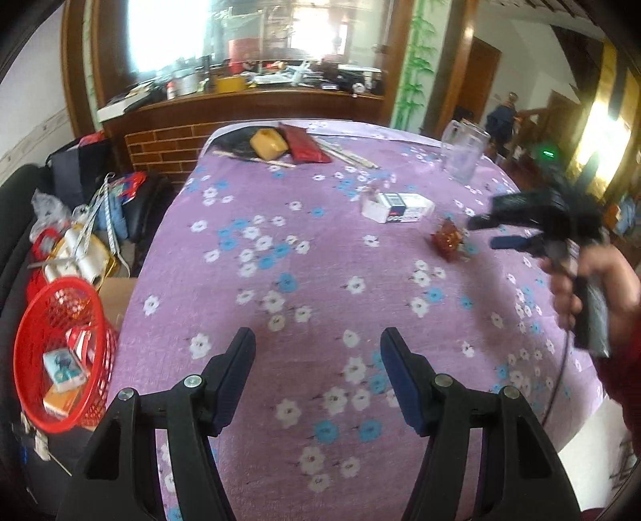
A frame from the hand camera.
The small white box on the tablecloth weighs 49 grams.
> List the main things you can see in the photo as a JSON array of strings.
["purple floral tablecloth", "small white box", "clear jug", "red plastic basket", "black handheld device", "hand", "red packet", "yellow item", "mirror", "black gripper jaws"]
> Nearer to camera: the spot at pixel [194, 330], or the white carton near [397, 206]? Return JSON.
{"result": "spot at pixel [194, 330]"}
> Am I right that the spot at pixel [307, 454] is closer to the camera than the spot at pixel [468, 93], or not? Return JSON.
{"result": true}
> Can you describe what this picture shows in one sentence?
Two black gripper jaws point toward a table with a purple floral cloth holding a small white box, a clear jug and a few other items, while a hand on the right holds a black handheld device and a red plastic basket sits on the left.
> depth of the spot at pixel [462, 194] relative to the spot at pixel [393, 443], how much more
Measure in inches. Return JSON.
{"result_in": 11.8}
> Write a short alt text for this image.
A gripper's view of a cluttered room with a purple flowered tablecloth and a red basket.
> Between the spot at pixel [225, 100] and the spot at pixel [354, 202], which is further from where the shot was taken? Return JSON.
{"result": "spot at pixel [225, 100]"}
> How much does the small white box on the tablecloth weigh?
49 grams
